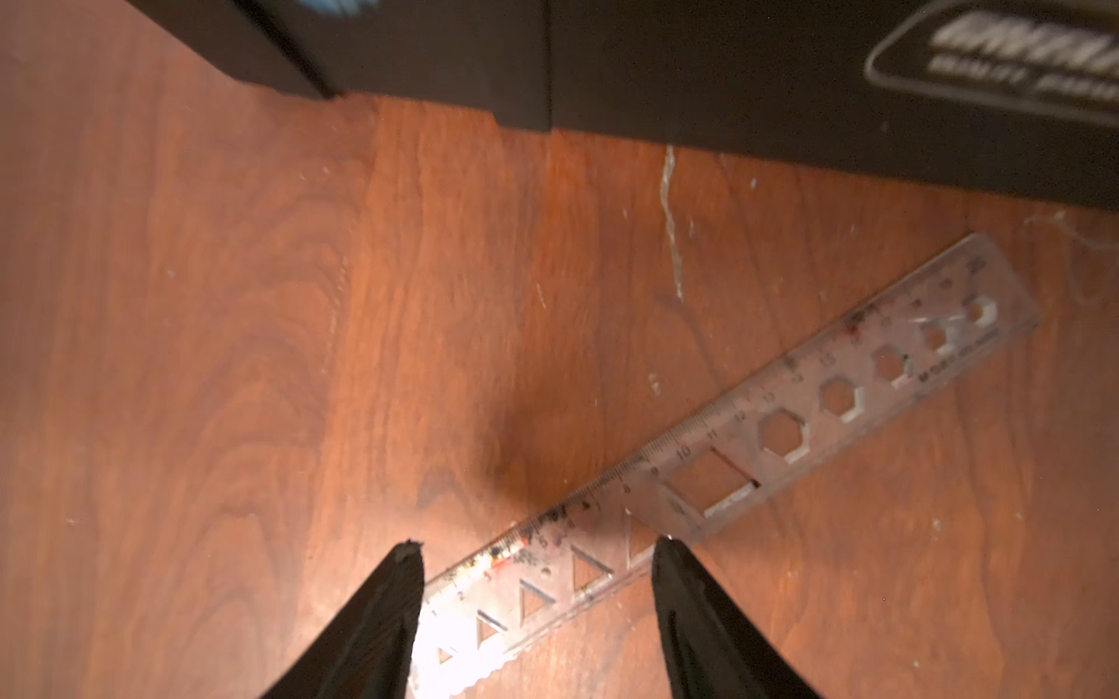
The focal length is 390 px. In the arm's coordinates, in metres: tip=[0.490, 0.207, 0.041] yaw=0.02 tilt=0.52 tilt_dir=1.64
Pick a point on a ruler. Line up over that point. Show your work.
Ruler: pixel (891, 353)
Going straight down, the gripper lands at: (549, 526)
Offset right in the picture ≈ 0.103 m
Offset up in the picture ≈ 0.051 m
Picture right, in the arm's axes = (cos(yaw), sin(yaw)) = (cos(0.02), sin(0.02)) = (1.000, 0.020)
Picture up, in the arm's axes = (-sin(yaw), cos(yaw)) = (-0.020, 1.000)
Move = offset right × picture right + offset up × picture up = 0.103 × (1.000, 0.020) + 0.051 × (-0.020, 1.000) = (0.102, 0.053) m
Goal = tip + move = (0.490, 0.207) + (0.102, 0.053) = (0.592, 0.260) m
Distance to move = √(0.102² + 0.053²) = 0.115 m
Lined up to begin with (within 0.02 m)? 0.115 ≥ 0.02, so no
